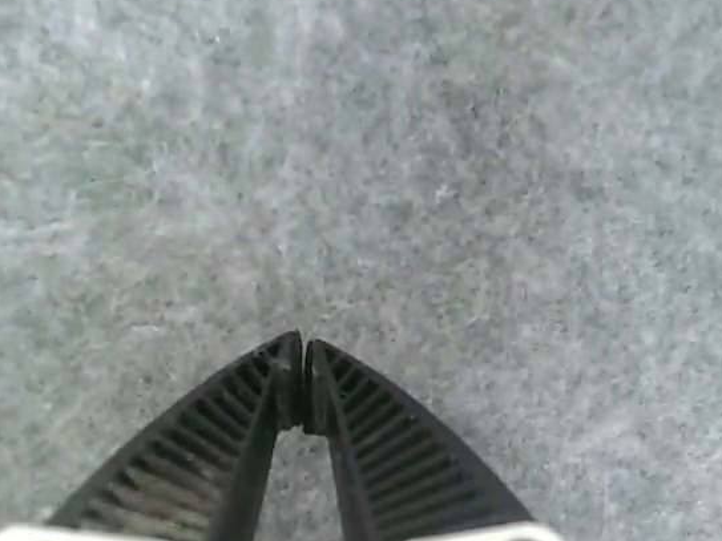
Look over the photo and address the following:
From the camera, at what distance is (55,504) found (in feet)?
0.391

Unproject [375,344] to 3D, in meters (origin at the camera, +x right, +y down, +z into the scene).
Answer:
(0.003, 0.017, 0.134)

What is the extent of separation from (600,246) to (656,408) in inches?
1.73

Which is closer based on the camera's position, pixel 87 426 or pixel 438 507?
pixel 438 507

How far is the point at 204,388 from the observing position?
0.106 m

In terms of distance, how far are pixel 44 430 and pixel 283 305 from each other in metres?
0.052

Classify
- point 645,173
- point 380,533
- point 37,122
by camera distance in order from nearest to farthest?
1. point 380,533
2. point 37,122
3. point 645,173

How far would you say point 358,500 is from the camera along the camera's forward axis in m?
0.085

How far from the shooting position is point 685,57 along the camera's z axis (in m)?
0.148

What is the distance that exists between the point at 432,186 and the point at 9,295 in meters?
0.089

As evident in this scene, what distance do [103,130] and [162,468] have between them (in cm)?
6.7

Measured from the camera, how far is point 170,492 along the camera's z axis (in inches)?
3.32

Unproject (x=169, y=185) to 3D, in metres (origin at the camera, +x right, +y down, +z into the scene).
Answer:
(-0.039, -0.017, 0.120)

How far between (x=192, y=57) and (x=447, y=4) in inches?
2.23

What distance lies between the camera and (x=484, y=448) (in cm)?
14.2

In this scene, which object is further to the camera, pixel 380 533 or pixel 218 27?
pixel 218 27

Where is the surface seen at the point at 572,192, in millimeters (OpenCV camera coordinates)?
(50, -19, 143)

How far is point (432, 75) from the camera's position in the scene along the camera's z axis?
5.21 inches

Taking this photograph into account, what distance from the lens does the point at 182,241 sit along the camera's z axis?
0.399 feet

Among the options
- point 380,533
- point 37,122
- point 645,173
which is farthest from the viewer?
point 645,173

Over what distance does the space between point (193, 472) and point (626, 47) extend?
0.133 m

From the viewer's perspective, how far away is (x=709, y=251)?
15.4cm

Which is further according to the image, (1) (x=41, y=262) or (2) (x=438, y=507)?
(1) (x=41, y=262)
